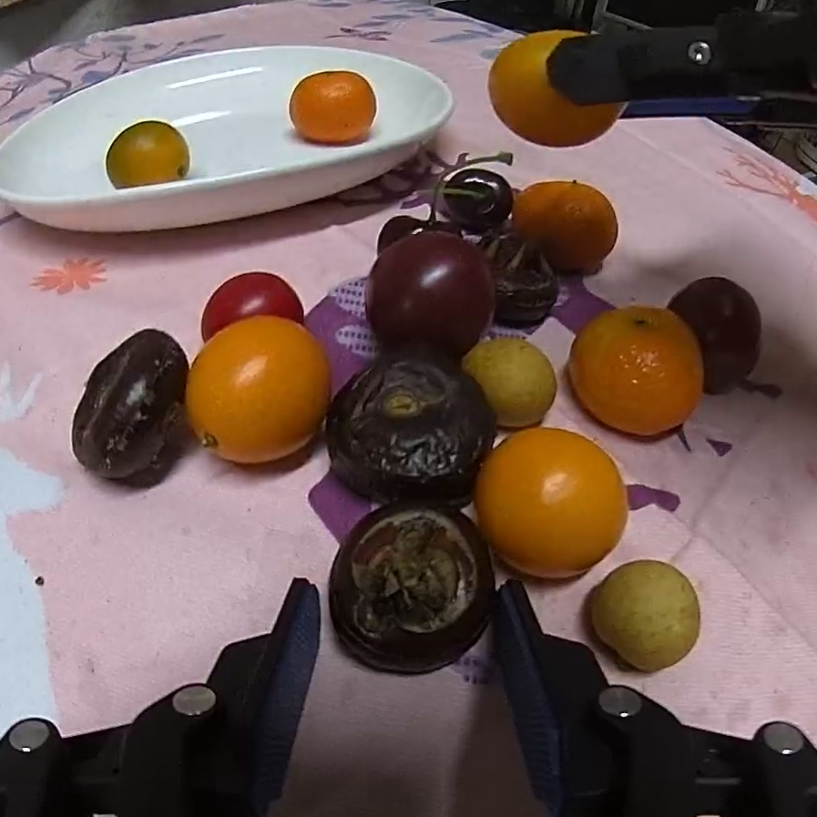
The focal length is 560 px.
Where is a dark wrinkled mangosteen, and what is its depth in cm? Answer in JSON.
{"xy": [411, 586], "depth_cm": 11.1}
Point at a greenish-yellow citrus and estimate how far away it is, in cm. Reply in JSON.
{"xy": [147, 153], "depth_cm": 19.5}
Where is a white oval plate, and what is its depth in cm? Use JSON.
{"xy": [67, 197], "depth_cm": 16.6}
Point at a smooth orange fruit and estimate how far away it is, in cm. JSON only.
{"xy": [532, 98], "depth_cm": 12.1}
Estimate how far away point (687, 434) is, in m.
0.17
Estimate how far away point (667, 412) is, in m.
0.15
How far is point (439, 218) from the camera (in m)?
0.23
